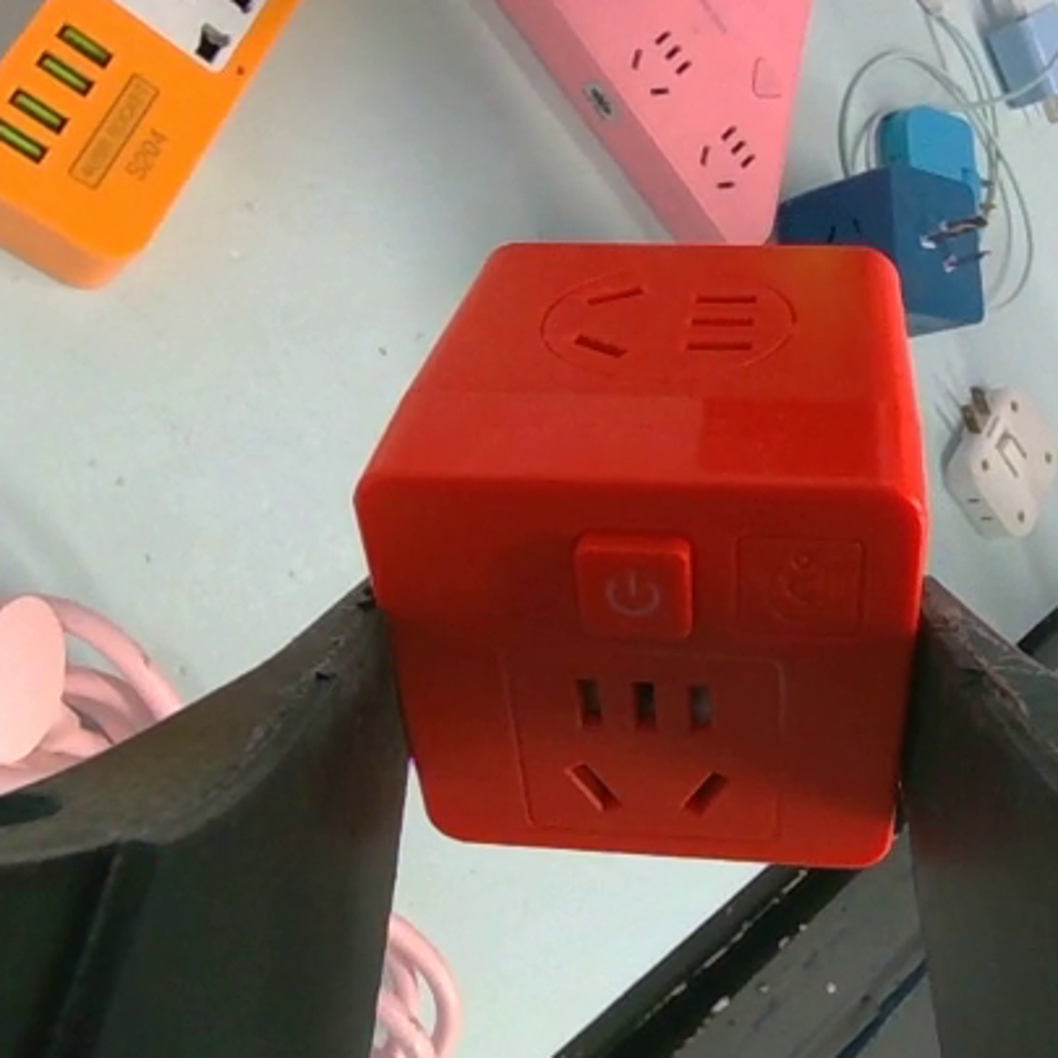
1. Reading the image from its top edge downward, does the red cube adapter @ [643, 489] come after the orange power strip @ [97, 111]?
yes
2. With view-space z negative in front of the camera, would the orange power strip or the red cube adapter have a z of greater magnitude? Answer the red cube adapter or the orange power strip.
the orange power strip
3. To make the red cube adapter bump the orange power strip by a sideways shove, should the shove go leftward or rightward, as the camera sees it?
leftward
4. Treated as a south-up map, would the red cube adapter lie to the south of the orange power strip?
no
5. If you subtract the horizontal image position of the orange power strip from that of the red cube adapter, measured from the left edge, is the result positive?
yes
